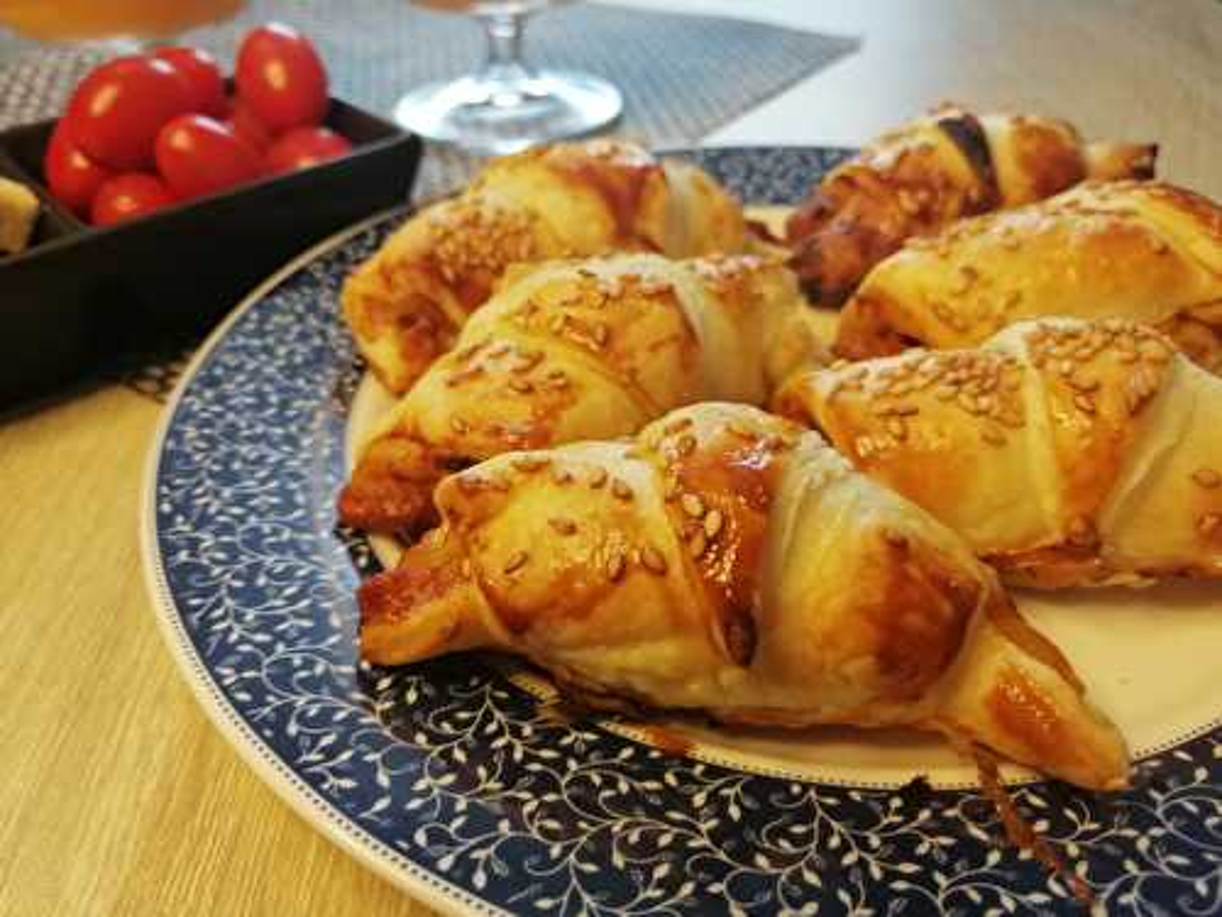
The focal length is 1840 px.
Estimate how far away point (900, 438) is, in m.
0.332
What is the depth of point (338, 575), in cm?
33.8
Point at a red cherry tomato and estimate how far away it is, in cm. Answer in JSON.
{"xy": [125, 111], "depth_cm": 44.3}
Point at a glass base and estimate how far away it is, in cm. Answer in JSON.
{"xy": [509, 111], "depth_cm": 52.8}
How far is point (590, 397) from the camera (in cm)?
34.5
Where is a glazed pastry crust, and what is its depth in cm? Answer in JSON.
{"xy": [736, 595], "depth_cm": 29.6}
